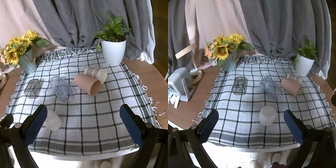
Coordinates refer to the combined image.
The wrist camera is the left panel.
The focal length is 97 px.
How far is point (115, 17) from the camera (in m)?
0.422
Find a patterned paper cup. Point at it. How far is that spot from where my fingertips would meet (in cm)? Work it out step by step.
Where the fingertips would meet: at (84, 105), depth ≈ 12.9 cm
Patterned paper cup: at (95, 73), depth ≈ 42.2 cm
Forward = object depth − fingertip depth = 42.2 − 12.9 = 29.3 cm
Right of the fingertips ≈ 5.5 cm
Down from the fingertips ≈ -5.9 cm
Straight-line distance = √(forward² + right² + down²) = √(29.3² + 5.5² + (-5.9)²) = 30.4 cm
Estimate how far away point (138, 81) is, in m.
0.425
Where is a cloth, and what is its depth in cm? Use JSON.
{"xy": [89, 111], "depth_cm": 35.5}
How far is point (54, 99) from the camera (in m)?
0.419
